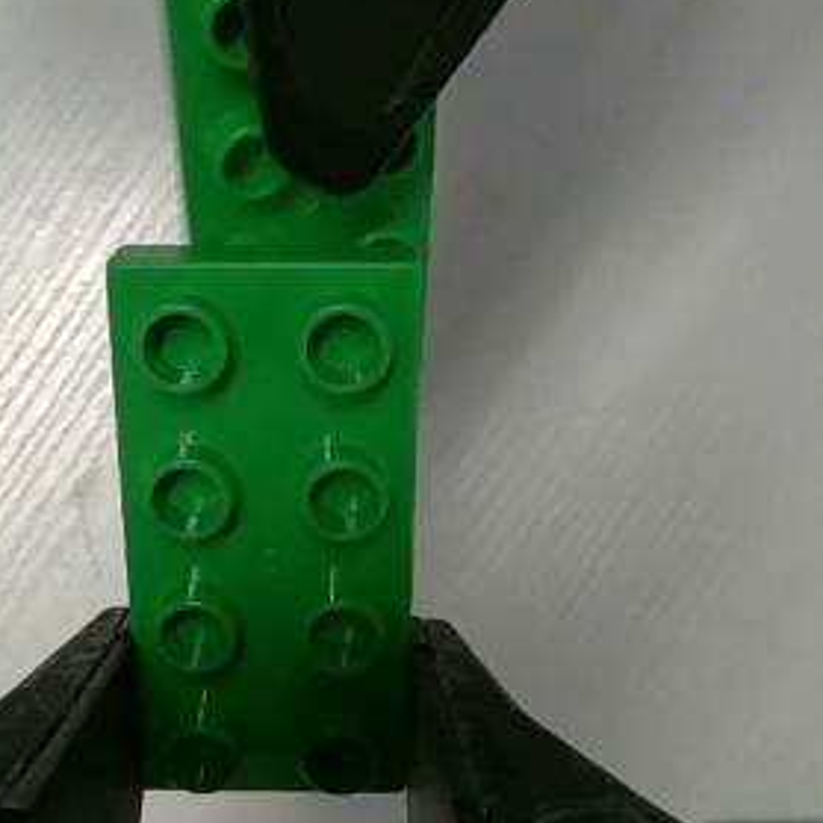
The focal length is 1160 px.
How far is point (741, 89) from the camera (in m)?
0.288
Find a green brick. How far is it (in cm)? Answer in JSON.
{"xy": [266, 367], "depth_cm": 11.9}
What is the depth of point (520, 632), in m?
0.291
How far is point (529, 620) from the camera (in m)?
0.291
